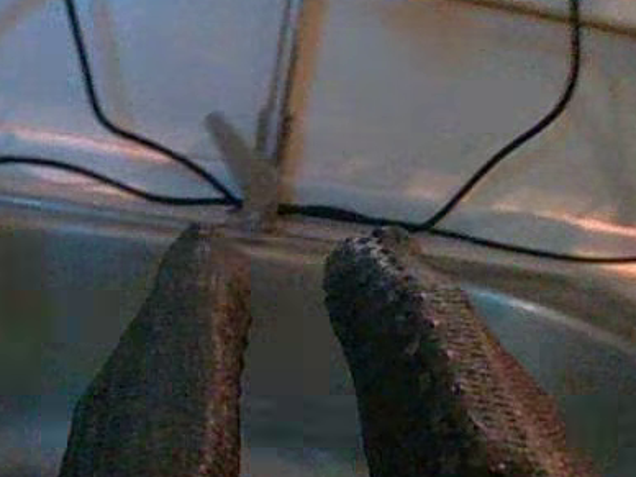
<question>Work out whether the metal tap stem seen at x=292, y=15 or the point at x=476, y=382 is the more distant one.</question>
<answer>metal tap stem seen at x=292, y=15</answer>
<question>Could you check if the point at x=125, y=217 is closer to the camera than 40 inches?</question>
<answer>Yes.</answer>
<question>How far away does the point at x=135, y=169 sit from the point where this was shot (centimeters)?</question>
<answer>50</answer>
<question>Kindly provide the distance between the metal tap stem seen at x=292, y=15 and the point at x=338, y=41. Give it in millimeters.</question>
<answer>70</answer>
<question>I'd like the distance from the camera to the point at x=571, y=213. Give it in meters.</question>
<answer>0.60</answer>
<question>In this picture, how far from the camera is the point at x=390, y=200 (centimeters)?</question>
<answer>56</answer>
